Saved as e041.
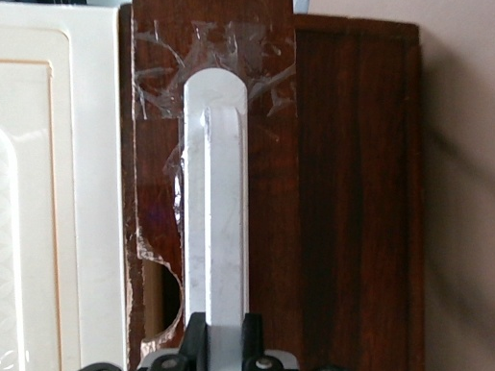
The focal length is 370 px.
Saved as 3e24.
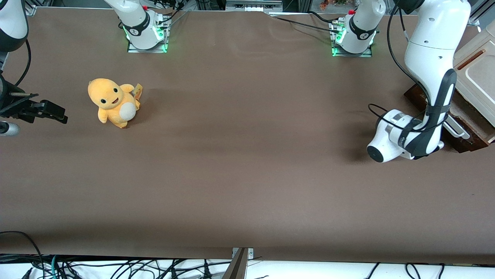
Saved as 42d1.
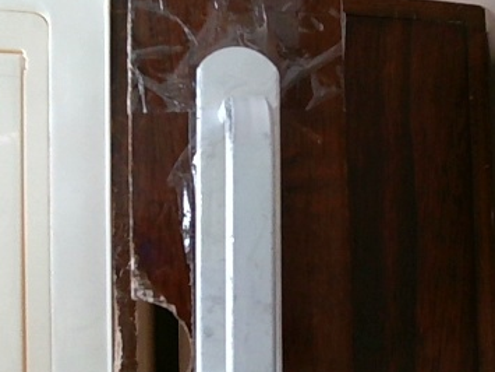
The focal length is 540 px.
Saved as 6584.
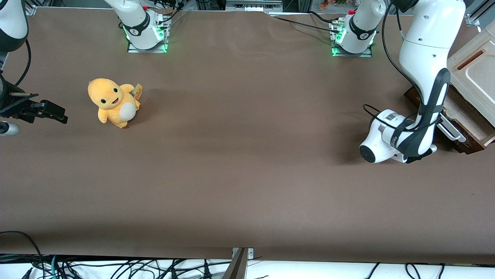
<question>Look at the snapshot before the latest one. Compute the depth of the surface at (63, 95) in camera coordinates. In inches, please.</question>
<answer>10.6</answer>
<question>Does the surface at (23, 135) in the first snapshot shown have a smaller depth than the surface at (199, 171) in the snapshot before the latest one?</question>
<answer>no</answer>
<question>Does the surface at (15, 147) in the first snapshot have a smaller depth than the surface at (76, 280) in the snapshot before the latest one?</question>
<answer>yes</answer>
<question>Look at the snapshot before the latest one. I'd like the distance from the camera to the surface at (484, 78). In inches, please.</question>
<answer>11.5</answer>
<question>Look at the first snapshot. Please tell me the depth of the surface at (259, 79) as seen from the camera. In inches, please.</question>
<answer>7.2</answer>
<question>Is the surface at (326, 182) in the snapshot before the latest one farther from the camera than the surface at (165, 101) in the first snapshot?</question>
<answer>yes</answer>
